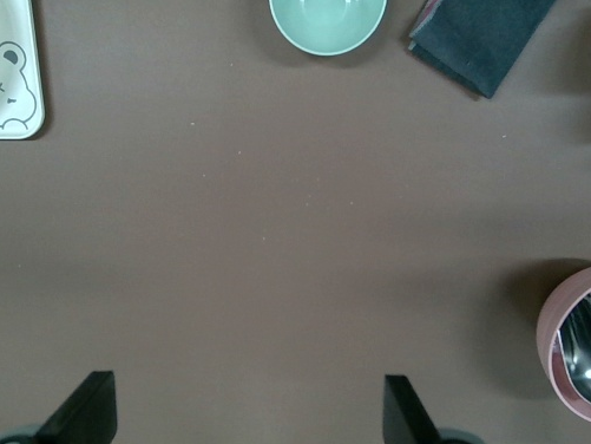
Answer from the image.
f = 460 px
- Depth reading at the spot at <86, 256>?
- 22.9 inches
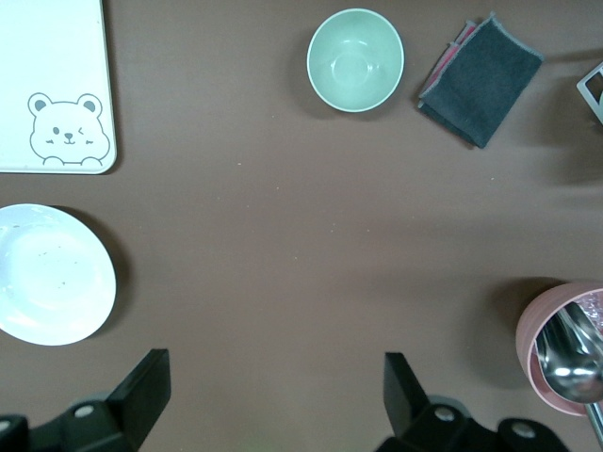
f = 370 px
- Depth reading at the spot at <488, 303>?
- 22.8 inches
